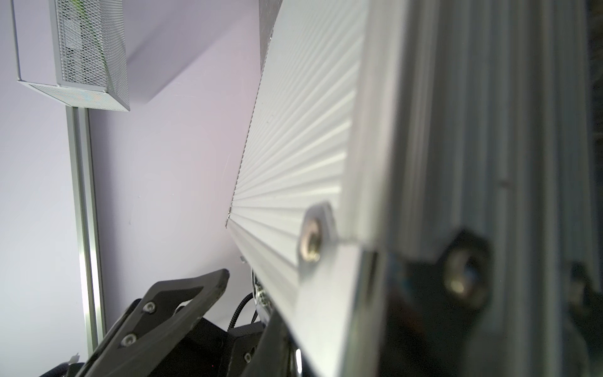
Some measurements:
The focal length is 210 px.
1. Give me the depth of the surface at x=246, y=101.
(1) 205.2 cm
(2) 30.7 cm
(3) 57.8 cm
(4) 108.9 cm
3
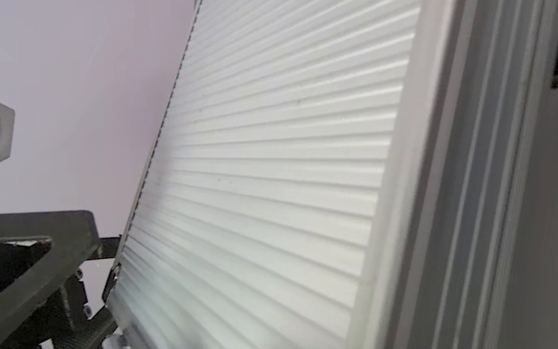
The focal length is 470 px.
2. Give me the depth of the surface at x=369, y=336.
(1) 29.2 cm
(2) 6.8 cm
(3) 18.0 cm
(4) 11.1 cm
2
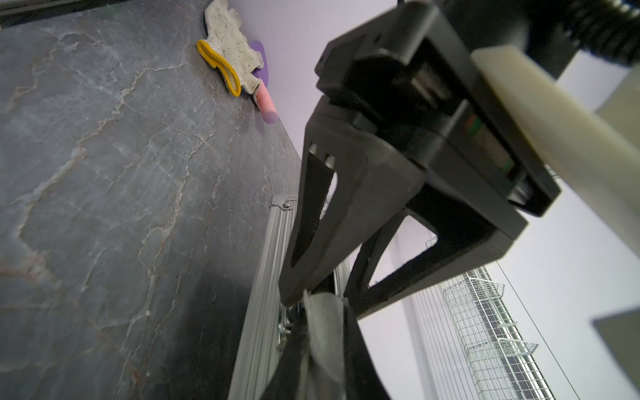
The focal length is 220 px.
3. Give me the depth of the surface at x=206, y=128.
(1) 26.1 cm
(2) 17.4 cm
1
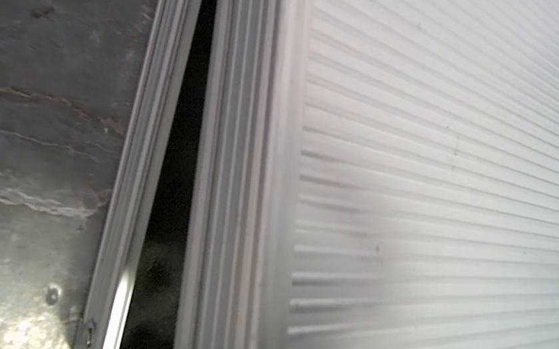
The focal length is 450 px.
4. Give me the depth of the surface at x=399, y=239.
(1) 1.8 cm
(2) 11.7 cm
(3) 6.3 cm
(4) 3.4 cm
2
